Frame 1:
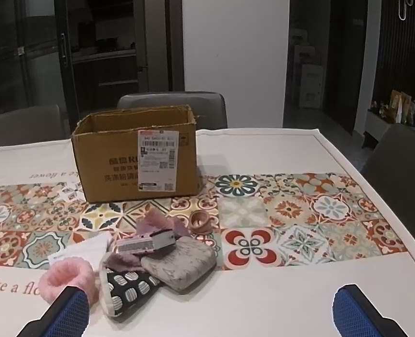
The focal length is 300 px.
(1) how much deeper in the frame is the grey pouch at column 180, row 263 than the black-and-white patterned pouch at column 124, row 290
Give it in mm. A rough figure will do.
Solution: about 52 millimetres
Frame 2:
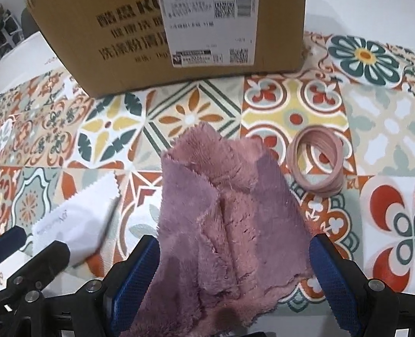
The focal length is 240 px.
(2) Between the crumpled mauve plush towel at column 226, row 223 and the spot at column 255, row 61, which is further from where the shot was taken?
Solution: the spot at column 255, row 61
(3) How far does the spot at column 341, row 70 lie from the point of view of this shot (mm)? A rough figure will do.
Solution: about 195 millimetres
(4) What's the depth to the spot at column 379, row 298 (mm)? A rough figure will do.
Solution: about 56 millimetres
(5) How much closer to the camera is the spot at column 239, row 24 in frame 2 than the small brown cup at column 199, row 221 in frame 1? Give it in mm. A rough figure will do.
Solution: 363 millimetres
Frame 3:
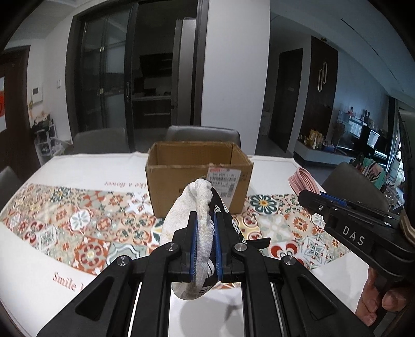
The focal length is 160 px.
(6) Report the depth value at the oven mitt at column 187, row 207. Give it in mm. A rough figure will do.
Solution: about 130 millimetres
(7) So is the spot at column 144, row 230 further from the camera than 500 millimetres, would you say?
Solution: no
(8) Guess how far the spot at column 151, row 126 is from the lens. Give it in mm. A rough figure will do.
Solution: about 3212 millimetres
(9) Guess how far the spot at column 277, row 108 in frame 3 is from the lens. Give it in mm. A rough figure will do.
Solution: about 3009 millimetres
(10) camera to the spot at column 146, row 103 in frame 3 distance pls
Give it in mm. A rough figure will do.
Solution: about 2962 millimetres
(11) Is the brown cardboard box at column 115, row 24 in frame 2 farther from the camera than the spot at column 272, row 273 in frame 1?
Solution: no
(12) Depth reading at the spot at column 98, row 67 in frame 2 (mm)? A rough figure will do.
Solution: about 200 millimetres
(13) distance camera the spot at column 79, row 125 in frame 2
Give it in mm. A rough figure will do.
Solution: about 238 millimetres
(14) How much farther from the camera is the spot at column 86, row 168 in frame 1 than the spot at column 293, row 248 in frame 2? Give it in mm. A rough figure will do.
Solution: 405 millimetres
